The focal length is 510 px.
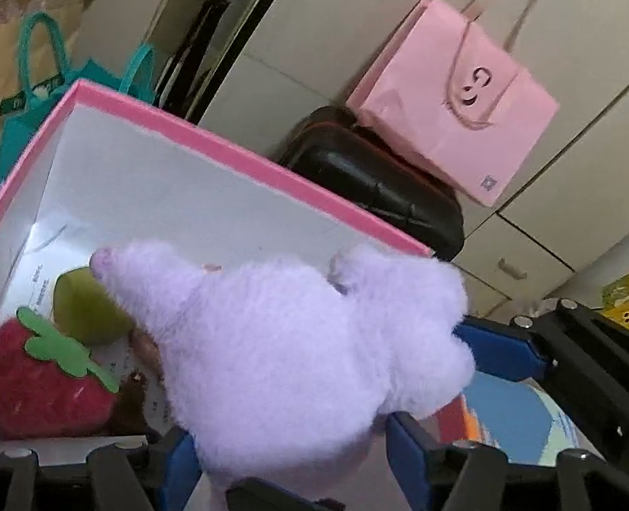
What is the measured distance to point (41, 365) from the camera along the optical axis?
0.597ft

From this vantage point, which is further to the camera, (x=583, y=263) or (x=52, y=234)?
(x=583, y=263)

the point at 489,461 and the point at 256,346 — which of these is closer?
the point at 489,461

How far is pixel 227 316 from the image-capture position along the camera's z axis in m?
0.13

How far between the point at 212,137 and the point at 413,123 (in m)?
0.67

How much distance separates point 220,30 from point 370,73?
17.49 inches

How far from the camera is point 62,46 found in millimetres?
799

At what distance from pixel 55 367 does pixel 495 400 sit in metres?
0.37

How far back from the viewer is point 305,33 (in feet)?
2.86

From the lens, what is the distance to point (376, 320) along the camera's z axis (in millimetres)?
147

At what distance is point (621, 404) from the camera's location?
0.13m

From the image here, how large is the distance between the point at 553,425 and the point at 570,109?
0.72 meters

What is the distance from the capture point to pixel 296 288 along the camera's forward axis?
139 millimetres

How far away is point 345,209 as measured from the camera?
256 millimetres

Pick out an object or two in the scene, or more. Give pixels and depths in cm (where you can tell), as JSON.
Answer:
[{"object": "open pink box", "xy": [222, 138]}, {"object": "plush", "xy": [290, 359], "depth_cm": 13.3}]

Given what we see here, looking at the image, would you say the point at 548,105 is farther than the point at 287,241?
Yes

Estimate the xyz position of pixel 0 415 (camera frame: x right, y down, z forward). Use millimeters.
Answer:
(-124, 61, 166)

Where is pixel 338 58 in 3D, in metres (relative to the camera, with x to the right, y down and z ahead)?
(0.046, -0.369, 0.903)
